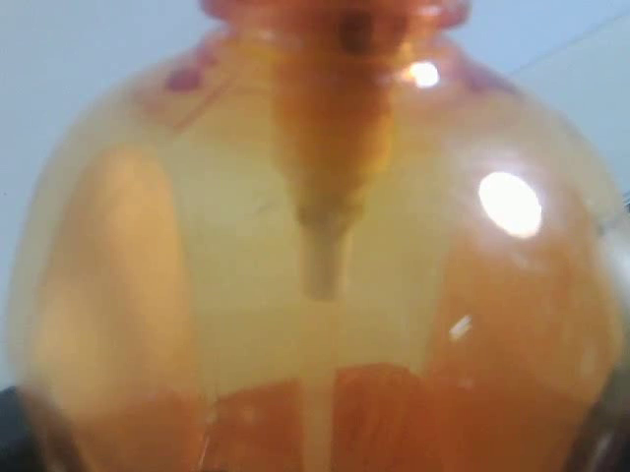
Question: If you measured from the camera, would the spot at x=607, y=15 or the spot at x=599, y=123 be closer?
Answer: the spot at x=599, y=123

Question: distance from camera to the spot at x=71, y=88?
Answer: 0.341 metres

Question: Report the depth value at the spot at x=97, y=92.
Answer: 0.348 metres

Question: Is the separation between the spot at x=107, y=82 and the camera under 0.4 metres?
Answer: yes

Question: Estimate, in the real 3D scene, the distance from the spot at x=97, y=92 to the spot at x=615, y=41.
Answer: 0.425 metres

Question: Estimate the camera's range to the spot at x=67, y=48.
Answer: 0.328 metres

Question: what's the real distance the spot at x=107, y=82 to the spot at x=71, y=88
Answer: 0.024 metres

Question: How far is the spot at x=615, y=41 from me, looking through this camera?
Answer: 0.422 metres

